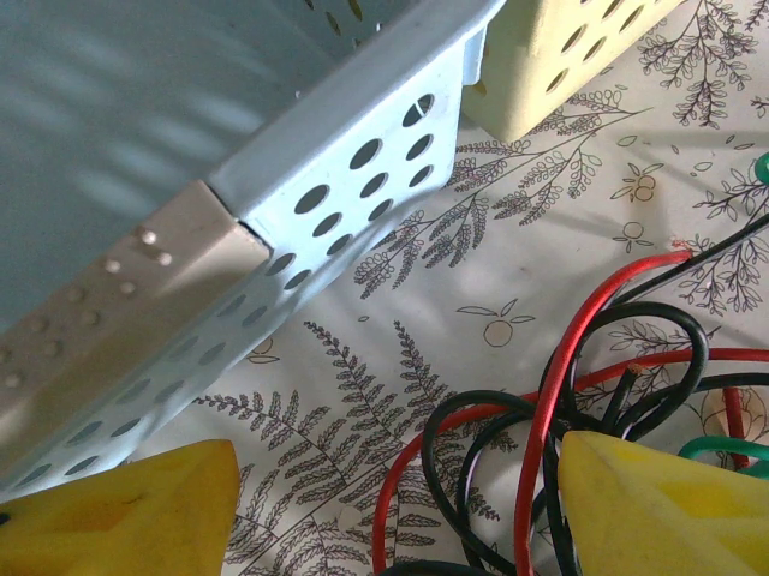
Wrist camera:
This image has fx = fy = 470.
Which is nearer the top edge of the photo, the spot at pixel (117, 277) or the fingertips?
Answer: the spot at pixel (117, 277)
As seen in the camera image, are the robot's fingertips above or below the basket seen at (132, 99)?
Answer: below
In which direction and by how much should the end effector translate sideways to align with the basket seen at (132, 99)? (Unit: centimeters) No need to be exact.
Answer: left 10
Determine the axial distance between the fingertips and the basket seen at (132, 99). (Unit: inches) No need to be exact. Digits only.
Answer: 5
